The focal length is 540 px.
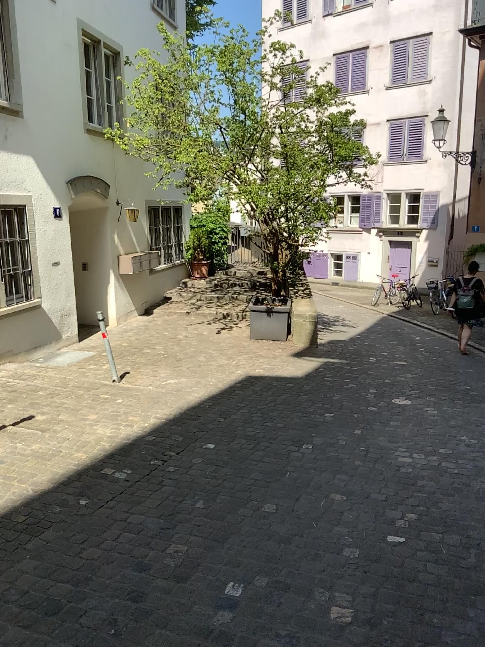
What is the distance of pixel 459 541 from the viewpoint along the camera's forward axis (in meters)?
2.86

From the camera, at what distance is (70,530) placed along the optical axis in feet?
9.66

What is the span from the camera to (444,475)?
3719 mm

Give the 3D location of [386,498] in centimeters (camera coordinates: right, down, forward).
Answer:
(90, 110, 337)

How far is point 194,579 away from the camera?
2.51m

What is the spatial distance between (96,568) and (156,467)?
1.26 m

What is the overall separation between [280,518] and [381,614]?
35.8 inches

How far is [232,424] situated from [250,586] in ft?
7.81

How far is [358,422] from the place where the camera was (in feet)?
16.0

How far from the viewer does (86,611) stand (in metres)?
2.27

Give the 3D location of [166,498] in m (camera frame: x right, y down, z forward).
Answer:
(-0.48, 1.10, 3.35)

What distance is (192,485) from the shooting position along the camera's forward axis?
11.6 feet

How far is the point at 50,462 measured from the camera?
3.89 metres

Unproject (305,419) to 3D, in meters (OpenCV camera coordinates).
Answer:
(0.57, 0.90, 4.95)

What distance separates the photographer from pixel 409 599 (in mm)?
2371
